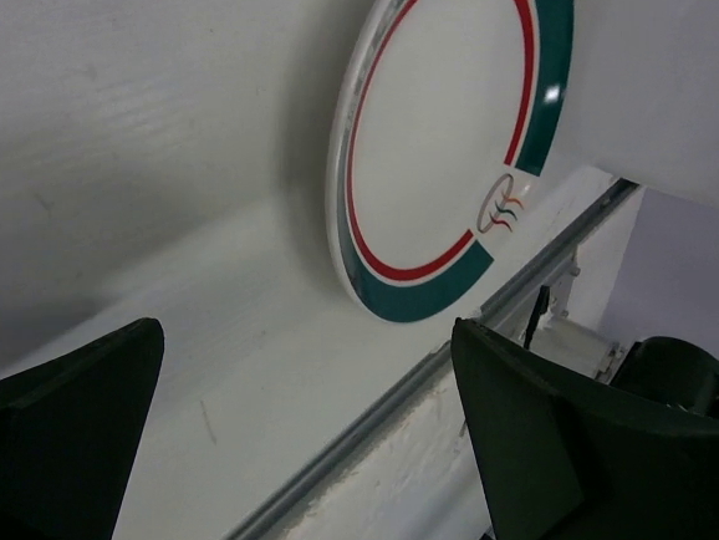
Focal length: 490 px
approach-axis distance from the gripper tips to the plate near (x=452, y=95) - 14 cm
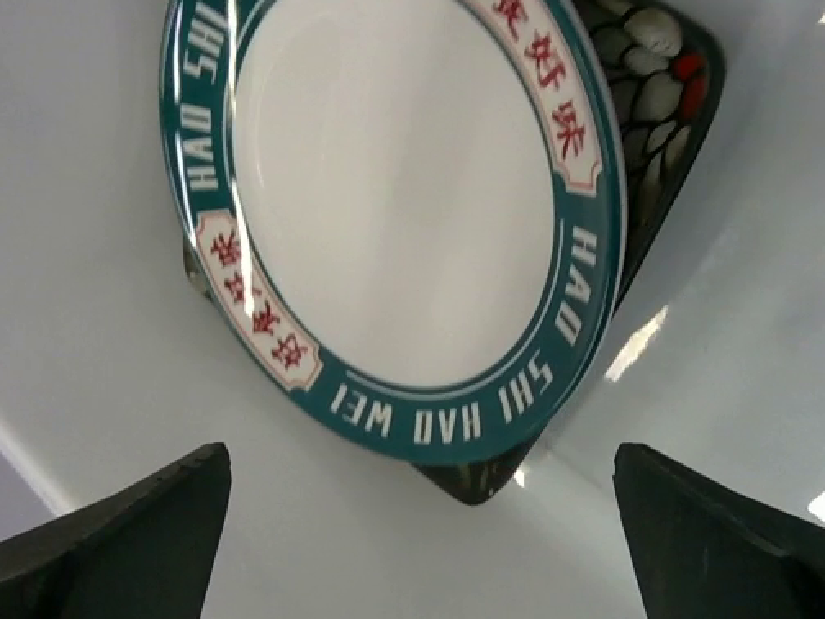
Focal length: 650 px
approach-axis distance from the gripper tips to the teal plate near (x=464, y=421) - 5 cm
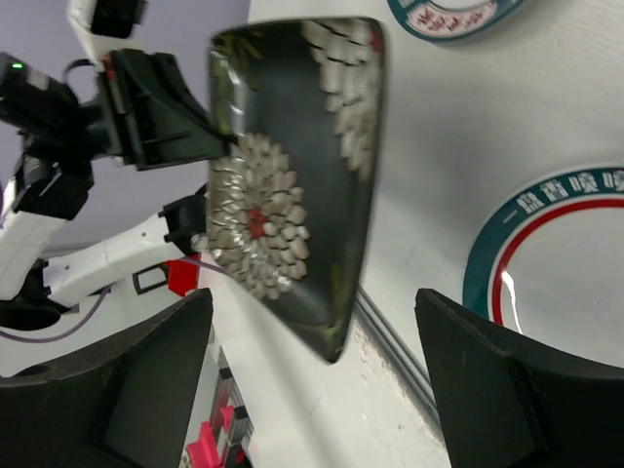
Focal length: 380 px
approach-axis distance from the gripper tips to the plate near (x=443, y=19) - 27 cm
